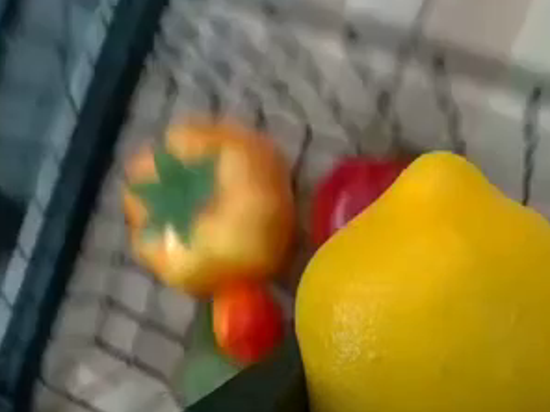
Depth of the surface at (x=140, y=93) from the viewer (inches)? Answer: Relative to the camera, the surface at (x=140, y=93) sits at a depth of 14.2 in.
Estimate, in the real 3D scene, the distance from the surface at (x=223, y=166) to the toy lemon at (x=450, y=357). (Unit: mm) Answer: The surface at (x=223, y=166) and the toy lemon at (x=450, y=357) are 202 mm apart.
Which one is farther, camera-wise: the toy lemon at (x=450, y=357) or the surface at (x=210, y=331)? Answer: Comparing the surface at (x=210, y=331) and the toy lemon at (x=450, y=357), the more distant object is the surface at (x=210, y=331).
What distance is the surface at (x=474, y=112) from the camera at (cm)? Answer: The estimated depth of the surface at (x=474, y=112) from the camera is 27.7 cm.
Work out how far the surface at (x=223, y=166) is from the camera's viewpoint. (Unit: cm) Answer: The depth of the surface at (x=223, y=166) is 27.3 cm.
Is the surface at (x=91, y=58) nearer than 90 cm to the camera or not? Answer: yep
